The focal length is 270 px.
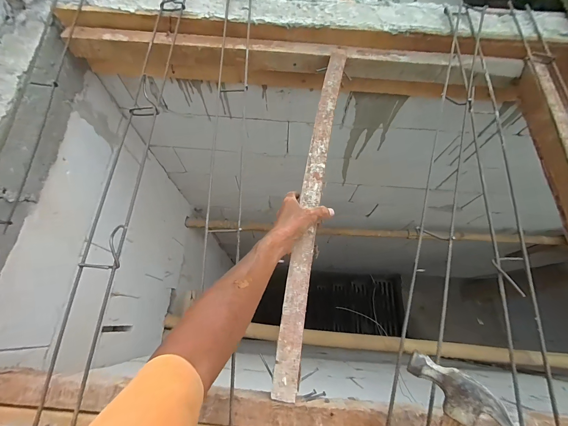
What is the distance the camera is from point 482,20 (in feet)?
2.131

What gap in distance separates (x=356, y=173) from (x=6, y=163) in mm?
1286

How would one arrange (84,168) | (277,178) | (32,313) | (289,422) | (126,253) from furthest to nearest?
(277,178), (126,253), (84,168), (32,313), (289,422)

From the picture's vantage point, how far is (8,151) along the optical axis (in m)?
0.562

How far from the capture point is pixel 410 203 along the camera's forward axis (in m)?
1.447

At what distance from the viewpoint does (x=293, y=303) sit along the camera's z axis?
0.441 m

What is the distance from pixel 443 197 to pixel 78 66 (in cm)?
149.3

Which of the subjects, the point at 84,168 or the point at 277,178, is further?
the point at 277,178

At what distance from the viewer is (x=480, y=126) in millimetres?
918

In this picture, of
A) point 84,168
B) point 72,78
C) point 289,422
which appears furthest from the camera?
point 84,168

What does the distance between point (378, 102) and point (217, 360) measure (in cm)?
85.0

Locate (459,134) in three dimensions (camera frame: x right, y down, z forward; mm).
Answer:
(654, -292, 1008)

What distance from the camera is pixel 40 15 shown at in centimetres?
68.1

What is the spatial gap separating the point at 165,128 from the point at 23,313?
0.836 metres

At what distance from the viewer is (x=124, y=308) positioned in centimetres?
106.8

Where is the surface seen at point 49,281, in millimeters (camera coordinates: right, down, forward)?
(-596, 175, 690)

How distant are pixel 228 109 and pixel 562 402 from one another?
1726 millimetres

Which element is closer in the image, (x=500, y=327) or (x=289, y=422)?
(x=289, y=422)

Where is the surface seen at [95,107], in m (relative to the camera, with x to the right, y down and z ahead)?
(-0.576, -0.322, 0.827)

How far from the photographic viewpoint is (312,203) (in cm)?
50.3

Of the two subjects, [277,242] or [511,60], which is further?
[511,60]

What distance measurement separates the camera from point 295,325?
430 mm

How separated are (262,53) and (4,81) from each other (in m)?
0.576
